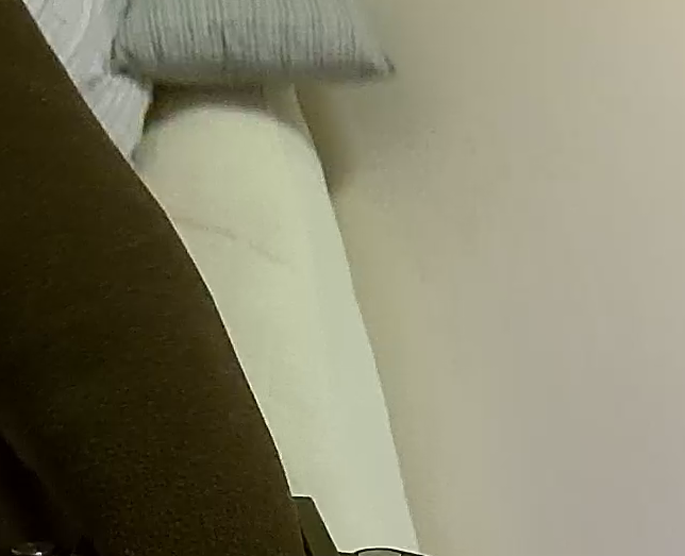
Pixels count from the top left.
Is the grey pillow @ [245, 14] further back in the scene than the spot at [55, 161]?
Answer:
Yes
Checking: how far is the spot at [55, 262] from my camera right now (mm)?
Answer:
109 mm
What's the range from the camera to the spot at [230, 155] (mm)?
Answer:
1015 mm
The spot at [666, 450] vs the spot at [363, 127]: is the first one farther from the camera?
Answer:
No
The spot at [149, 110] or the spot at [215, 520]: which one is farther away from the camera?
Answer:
The spot at [149, 110]
